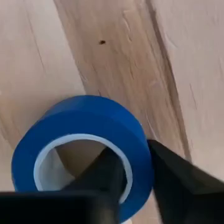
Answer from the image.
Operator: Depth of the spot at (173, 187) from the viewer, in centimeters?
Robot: 6.9 cm.
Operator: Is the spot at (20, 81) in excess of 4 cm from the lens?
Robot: Yes.
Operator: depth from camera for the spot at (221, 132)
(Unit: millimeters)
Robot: 102 mm.
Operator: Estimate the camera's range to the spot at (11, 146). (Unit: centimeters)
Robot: 11.8 cm.
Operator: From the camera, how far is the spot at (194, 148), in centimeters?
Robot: 10.6 cm.
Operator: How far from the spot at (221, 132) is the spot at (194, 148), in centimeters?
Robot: 1.6 cm.
